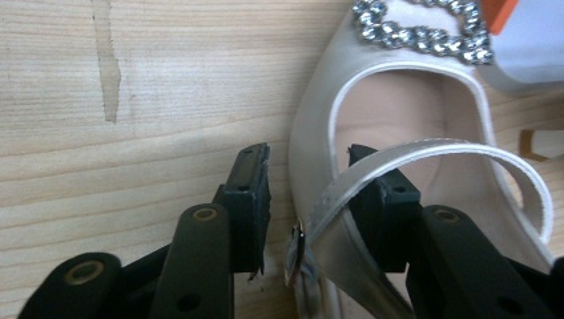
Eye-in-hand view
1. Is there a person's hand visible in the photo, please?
No, there is no person's hand visible.
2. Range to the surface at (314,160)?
0.10 metres
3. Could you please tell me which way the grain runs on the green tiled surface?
The surface is light wood, not green tile.
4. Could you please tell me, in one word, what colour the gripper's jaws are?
Black
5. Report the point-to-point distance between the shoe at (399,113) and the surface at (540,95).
0.10 metres
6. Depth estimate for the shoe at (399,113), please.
0.16 metres
